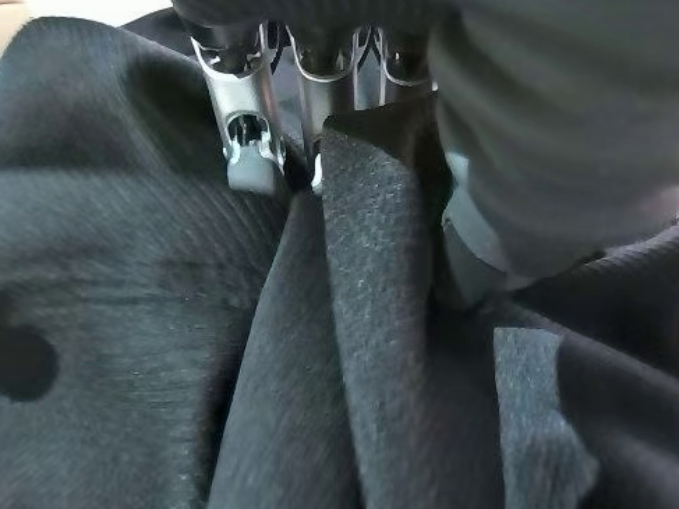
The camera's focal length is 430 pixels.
[INFO] the point at (466, 173) z distance from camera: 72 millimeters
[INFO] the point at (572, 137) camera depth: 59 millimeters
[INFO] sensor-to-point at (505, 94) distance: 59 millimeters
